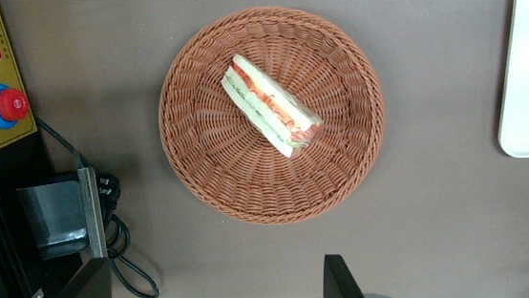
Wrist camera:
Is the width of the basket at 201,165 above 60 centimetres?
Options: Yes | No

No

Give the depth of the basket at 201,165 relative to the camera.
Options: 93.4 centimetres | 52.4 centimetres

52.4 centimetres

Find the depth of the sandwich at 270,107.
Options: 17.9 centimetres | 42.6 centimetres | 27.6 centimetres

42.6 centimetres

